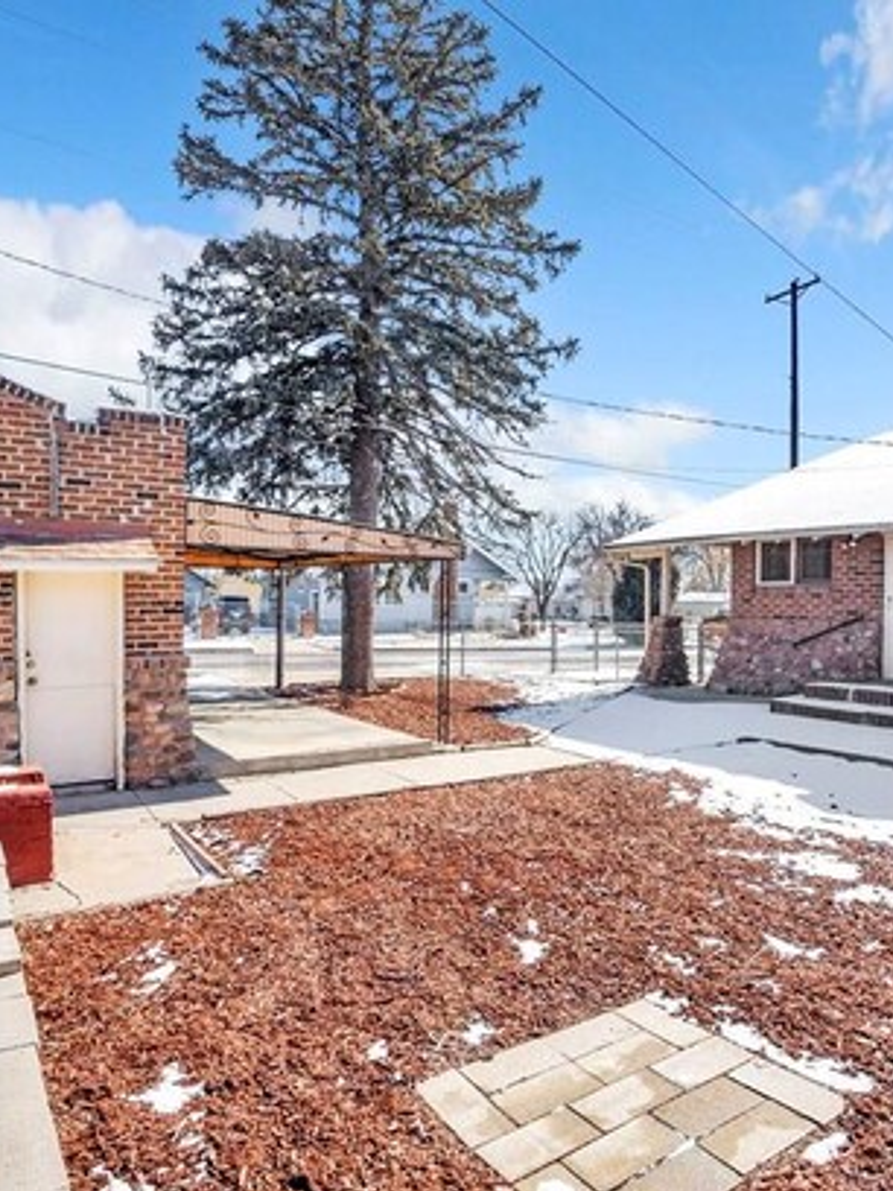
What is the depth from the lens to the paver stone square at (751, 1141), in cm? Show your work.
Opposite edges: (700, 1143), (815, 1127)
Physical size across the view ≈ 38.7 cm
Size in the image = √((815 − 700)² + (1143 − 1127)²) = 116 px
Focal length ≈ 830 px
Distance from the camera = focal length × physical size / size in the image = 830 × 38.7 / 116 = 276.9 cm
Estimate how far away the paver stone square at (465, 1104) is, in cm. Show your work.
Opposite edges: (433, 1076), (495, 1139)
Physical size across the view ≈ 31.2 cm
Size in the image = √((495 − 433)² + (1139 − 1076)²) = 88 px
Distance from the camera = focal length × physical size / size in the image = 830 × 31.2 / 88 = 294.3 cm
